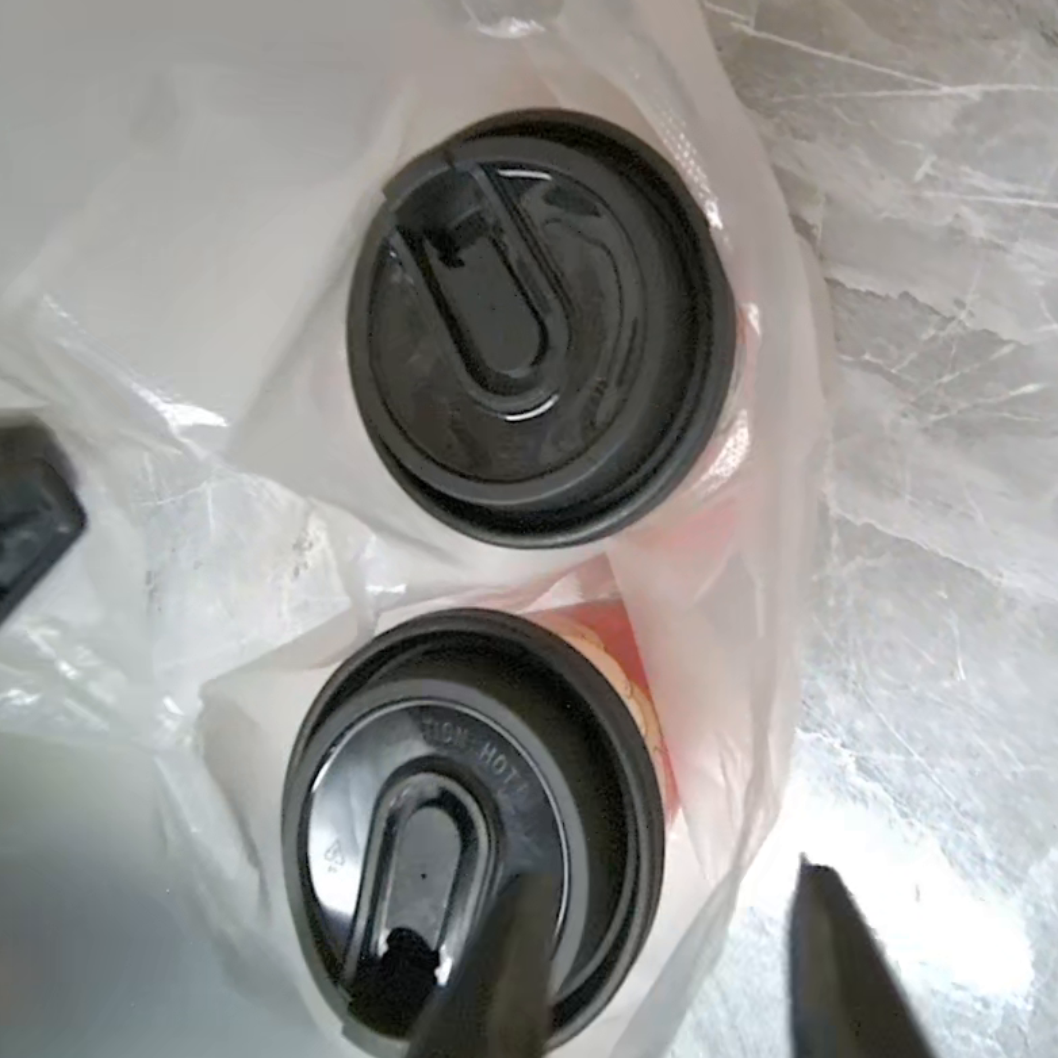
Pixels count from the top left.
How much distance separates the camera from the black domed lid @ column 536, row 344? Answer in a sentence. The black domed lid @ column 536, row 344 appears at a camera distance of 18.7 centimetres.
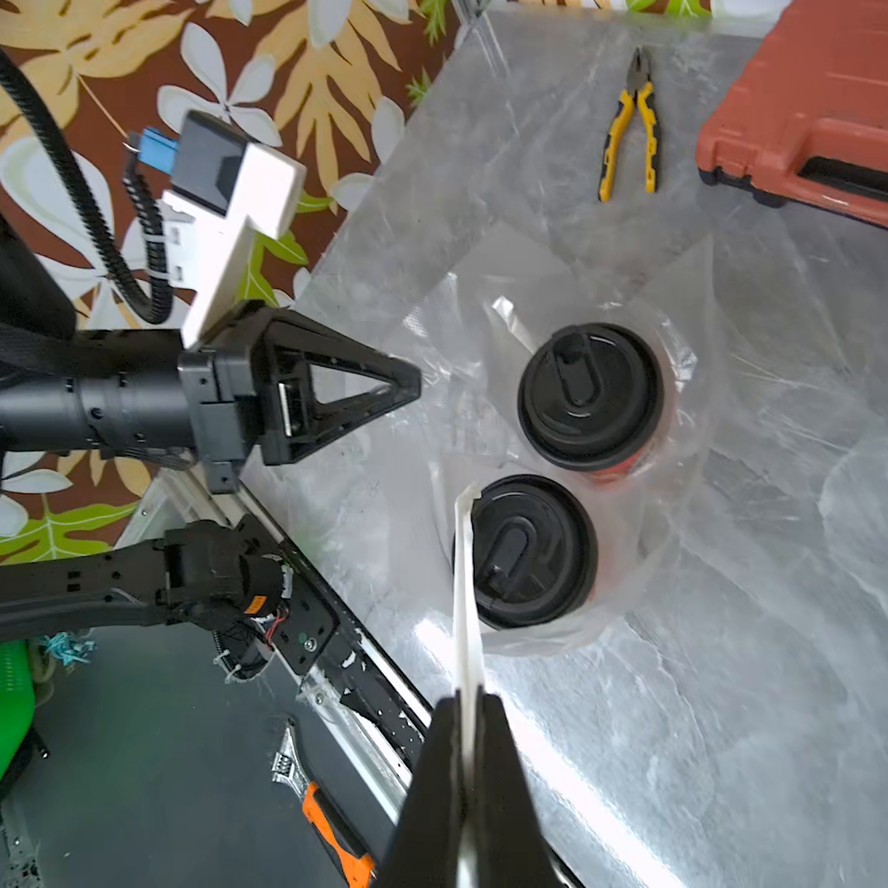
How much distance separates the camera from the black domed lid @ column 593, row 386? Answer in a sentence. The black domed lid @ column 593, row 386 appears at a camera distance of 29.7 centimetres.
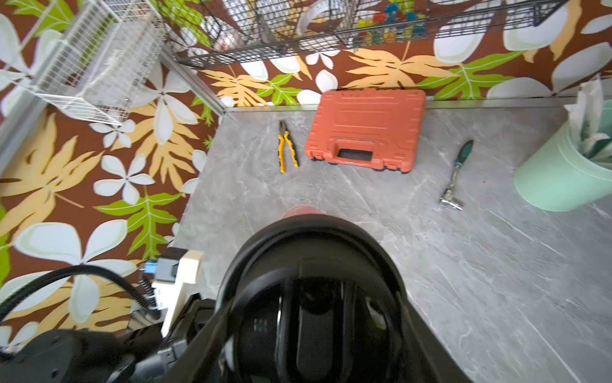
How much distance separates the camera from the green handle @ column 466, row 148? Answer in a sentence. The green handle @ column 466, row 148 appears at a camera distance of 45.9 centimetres.
